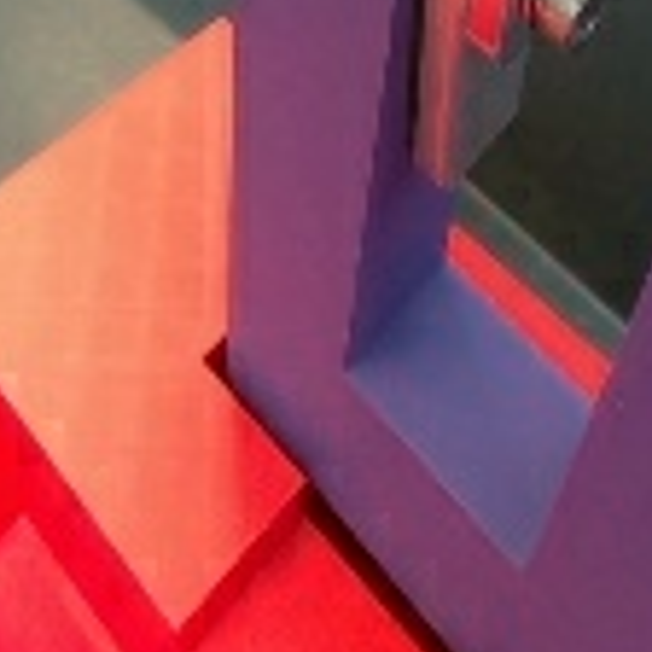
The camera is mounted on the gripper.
The range from the camera to point [282, 32] is 13.6 centimeters.
The range from the camera to point [363, 526] is 18.3 centimeters.
The range from the camera to point [579, 8] is 11.0 centimeters.
The range from the camera to point [299, 61] is 13.6 centimeters.
The range from the camera to point [328, 8] is 12.7 centimeters.
The range from the camera to point [224, 387] is 19.5 centimeters.
